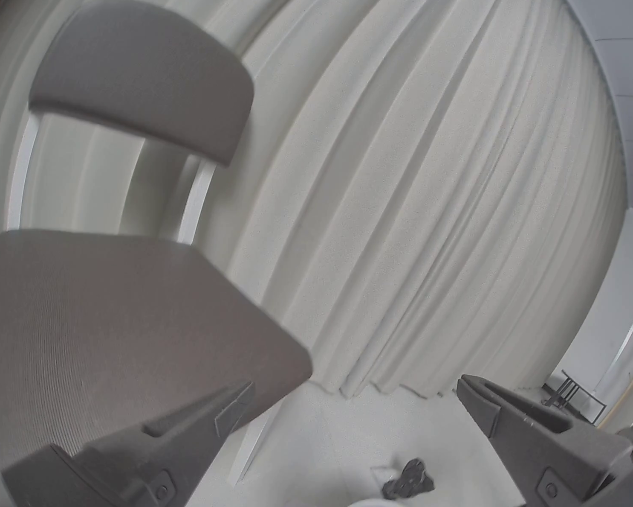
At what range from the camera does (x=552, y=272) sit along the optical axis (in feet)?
2.814

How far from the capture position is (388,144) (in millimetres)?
574

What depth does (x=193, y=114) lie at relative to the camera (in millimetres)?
333

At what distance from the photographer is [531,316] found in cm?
92.1

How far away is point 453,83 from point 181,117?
0.755 meters

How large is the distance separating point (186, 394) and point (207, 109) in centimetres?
42.9

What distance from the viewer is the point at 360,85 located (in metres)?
0.474

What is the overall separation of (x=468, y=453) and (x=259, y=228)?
1262 mm

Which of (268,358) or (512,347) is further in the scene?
(512,347)

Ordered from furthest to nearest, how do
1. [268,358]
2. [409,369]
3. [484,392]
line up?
[409,369], [268,358], [484,392]

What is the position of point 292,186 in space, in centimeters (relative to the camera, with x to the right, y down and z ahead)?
(-6.3, -16.8, 55.1)

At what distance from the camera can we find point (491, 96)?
0.527 metres

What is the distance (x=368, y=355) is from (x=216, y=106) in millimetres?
809

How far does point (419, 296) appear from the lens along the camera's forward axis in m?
0.703

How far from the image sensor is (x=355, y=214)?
613mm

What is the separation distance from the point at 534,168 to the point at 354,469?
1367 mm

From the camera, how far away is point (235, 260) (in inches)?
25.15

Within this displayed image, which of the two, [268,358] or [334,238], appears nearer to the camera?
[268,358]

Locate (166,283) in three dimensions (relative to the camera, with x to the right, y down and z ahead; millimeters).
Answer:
(-221, 39, 293)

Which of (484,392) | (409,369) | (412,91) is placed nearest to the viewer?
(484,392)

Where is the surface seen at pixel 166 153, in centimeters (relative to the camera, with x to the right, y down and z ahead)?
(-36.4, -24.1, 46.2)

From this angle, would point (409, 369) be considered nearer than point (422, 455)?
No

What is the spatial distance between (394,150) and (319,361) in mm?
735
